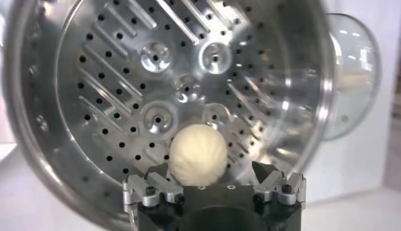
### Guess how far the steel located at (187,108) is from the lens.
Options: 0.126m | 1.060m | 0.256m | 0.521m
0.256m

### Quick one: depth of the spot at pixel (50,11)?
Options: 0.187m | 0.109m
0.187m

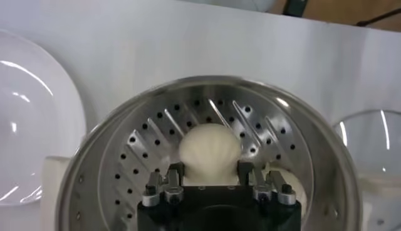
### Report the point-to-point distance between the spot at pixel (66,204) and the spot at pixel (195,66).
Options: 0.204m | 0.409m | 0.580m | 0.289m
0.289m

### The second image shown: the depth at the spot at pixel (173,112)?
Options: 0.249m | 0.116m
0.249m

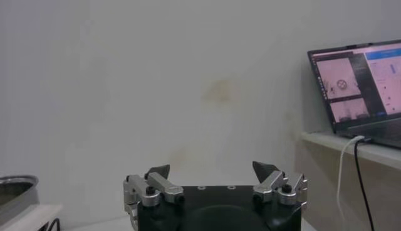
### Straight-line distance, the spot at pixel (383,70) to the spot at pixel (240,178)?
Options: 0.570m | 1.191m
0.570m

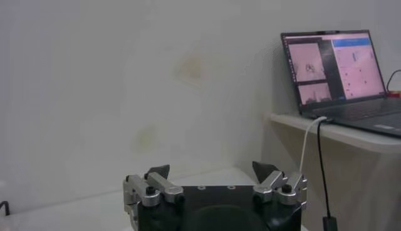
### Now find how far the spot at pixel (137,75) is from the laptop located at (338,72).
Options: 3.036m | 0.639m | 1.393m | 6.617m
0.639m

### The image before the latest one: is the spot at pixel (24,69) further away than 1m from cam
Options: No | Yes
No

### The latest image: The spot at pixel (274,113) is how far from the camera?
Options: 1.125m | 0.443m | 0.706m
0.706m

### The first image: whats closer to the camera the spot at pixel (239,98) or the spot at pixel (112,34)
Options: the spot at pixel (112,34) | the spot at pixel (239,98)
the spot at pixel (112,34)

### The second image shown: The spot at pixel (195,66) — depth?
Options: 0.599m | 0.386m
0.386m

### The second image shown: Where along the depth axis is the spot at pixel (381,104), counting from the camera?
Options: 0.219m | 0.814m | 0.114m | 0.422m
0.422m

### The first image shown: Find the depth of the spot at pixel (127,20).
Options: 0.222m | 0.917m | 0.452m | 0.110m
0.222m

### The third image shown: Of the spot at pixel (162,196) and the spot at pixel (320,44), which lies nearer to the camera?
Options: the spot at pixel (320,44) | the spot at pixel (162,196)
the spot at pixel (162,196)

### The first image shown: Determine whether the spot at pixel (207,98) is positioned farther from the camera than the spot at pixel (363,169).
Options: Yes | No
No

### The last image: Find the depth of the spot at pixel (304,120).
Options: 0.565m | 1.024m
0.565m

